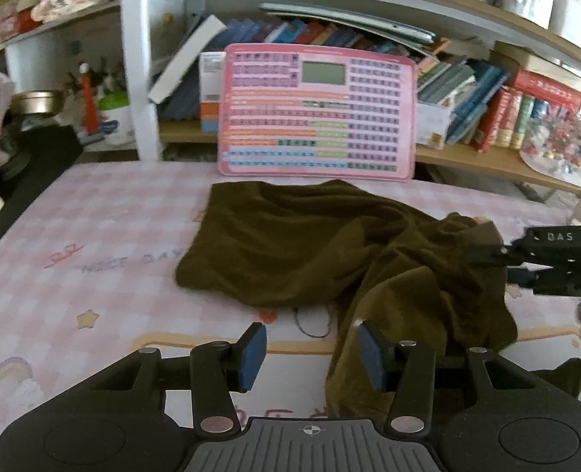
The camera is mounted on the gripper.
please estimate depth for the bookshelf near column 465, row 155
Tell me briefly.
Looks like 21.1 in.
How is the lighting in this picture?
The scene is evenly and brightly lit, with only soft shadows.
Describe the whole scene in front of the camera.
A dark brown piece of fabric lies partly spread and partly bunched up on a table with a pale pink checked cover, and a black gripper reaches in from the bottom. Another dark device is at the right edge, near the fabric. Behind the fabric stands a pink panel with rows of small coloured keys, in front of shelves filled with books and other items.
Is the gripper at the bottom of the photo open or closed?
Open, with its fingers apart.
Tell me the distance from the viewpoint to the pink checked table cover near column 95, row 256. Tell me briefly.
I'd say 13.8 in.
